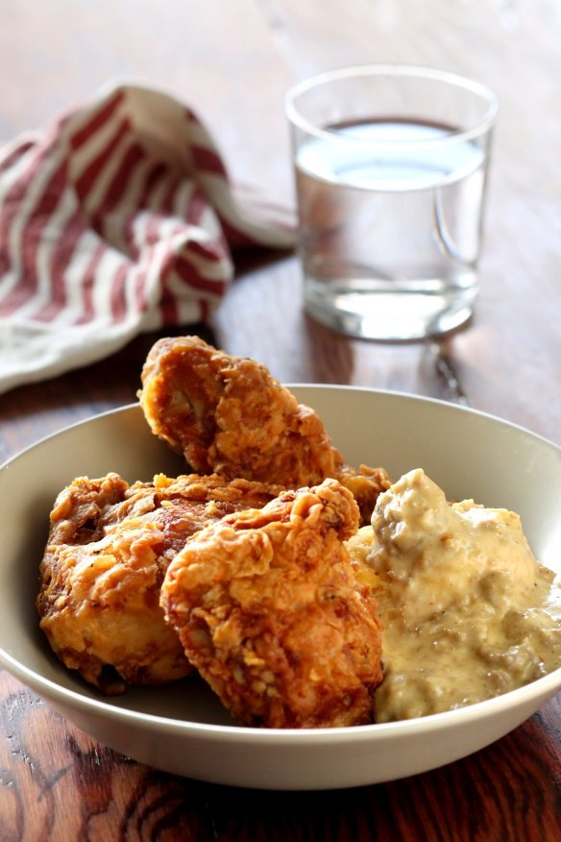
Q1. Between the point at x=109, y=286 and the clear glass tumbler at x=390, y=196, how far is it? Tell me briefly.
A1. It's about 0.120 m.

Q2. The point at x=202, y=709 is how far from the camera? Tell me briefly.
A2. Roughly 0.498 m from the viewpoint.

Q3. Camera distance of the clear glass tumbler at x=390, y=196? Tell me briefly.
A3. About 0.662 m from the camera.

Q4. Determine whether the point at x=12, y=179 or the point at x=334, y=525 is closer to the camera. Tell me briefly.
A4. The point at x=334, y=525 is nearer.

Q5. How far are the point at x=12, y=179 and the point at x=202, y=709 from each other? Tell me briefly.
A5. Straight line: 0.321 m.

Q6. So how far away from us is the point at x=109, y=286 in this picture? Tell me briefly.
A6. Approximately 0.709 m.

